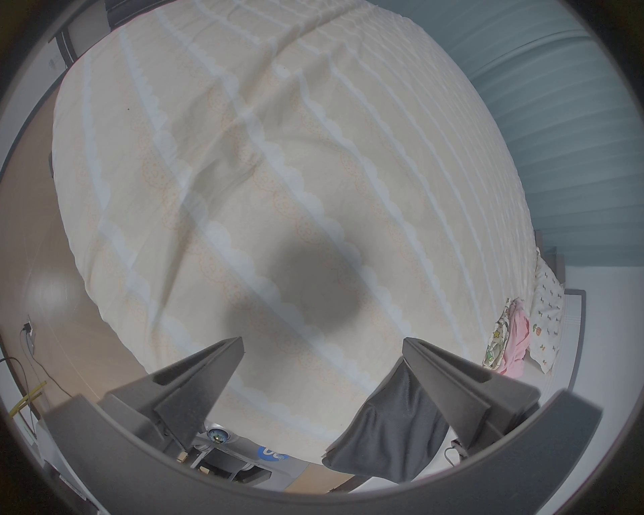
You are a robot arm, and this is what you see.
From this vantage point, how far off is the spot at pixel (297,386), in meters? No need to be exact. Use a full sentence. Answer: From the lens, the spot at pixel (297,386) is about 0.14 m away.
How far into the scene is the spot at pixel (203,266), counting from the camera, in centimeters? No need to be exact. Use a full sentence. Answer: The estimated depth of the spot at pixel (203,266) from the camera is 11 cm.
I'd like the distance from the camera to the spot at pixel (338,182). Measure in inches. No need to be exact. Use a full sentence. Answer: Seen from the camera, the spot at pixel (338,182) lies at a depth of 6 in.
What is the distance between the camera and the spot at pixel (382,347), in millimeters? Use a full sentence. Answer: The spot at pixel (382,347) has a depth from the camera of 176 mm.
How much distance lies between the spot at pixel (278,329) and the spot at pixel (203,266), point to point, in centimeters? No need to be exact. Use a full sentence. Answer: The actual distance between the spot at pixel (278,329) and the spot at pixel (203,266) is close to 8 cm.
